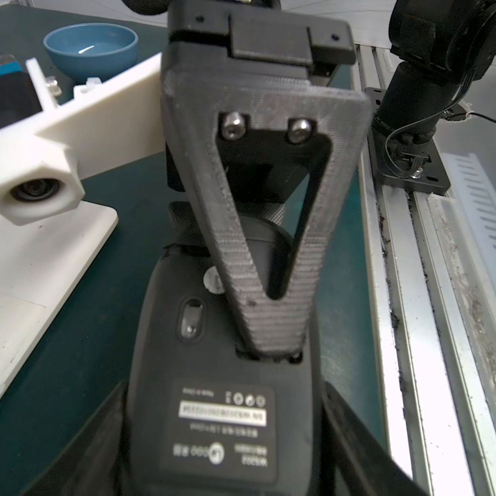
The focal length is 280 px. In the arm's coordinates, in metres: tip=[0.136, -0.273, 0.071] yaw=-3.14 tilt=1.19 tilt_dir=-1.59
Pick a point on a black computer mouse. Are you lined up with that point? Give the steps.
Black computer mouse: pixel (218, 326)
Where the gripper would land if lowered straight down: (225, 397)
Gap right in the image ≈ -0.004 m
Gap up in the image ≈ 0.012 m
Image right, in the arm's axes = (cos(yaw), sin(yaw)) = (cos(-3.14), sin(-3.14)) = (-1.000, -0.002)
Image up, in the arm's axes = (-sin(yaw), cos(yaw)) = (0.002, -1.000)
Move = gap right × image right + gap up × image up = -0.004 × (-1.000, -0.002) + 0.012 × (0.002, -1.000) = (0.004, -0.012) m
Target = tip + move = (0.136, -0.273) + (0.004, -0.012) = (0.140, -0.285) m
Length of the move = √(0.004² + (-0.012)²) = 0.013 m
Lined up (within 0.02 m)? 0.013 < 0.02, so yes
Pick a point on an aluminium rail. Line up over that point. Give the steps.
Aluminium rail: pixel (433, 299)
Where the gripper would land if lowered straight down: (225, 397)
Gap right in the image ≈ 0.157 m
Gap up in the image ≈ 0.080 m
Image right, in the arm's axes = (cos(yaw), sin(yaw)) = (cos(-3.14), sin(-3.14)) = (-1.000, -0.002)
Image up, in the arm's axes = (-sin(yaw), cos(yaw)) = (0.002, -1.000)
Move = gap right × image right + gap up × image up = 0.157 × (-1.000, -0.002) + 0.080 × (0.002, -1.000) = (-0.157, -0.080) m
Target = tip + move = (0.136, -0.273) + (-0.157, -0.080) = (-0.021, -0.353) m
Length of the move = √((-0.157)² + (-0.080)²) = 0.176 m
Lined up to begin with (within 0.02 m)? 0.176 ≥ 0.02, so no
